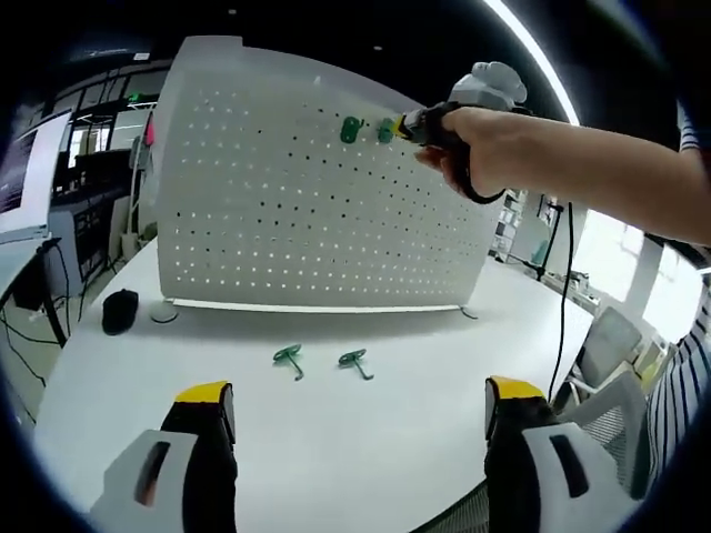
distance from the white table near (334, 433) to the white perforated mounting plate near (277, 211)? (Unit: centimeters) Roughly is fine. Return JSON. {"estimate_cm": 30}
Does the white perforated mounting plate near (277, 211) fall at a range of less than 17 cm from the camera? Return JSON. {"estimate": false}
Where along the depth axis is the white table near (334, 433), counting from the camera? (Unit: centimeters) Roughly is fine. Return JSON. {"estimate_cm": 21}
